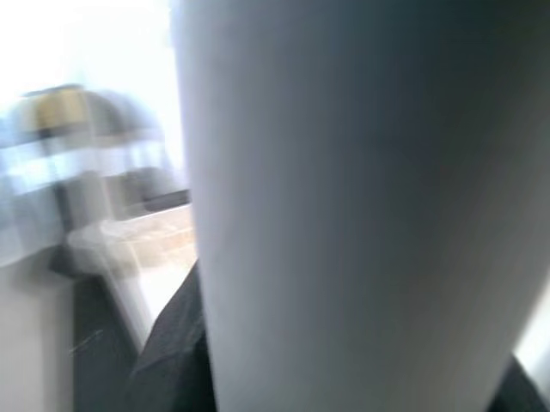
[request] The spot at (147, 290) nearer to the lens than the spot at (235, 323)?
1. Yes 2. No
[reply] 2.
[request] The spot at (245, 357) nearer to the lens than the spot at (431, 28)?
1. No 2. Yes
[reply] 1.
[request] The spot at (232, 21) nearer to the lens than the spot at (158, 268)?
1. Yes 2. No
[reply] 1.
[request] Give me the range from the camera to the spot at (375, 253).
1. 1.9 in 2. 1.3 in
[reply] 1.
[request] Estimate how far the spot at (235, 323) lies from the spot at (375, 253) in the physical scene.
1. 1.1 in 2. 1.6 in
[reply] 1.
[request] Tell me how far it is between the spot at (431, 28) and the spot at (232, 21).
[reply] 1.0 in
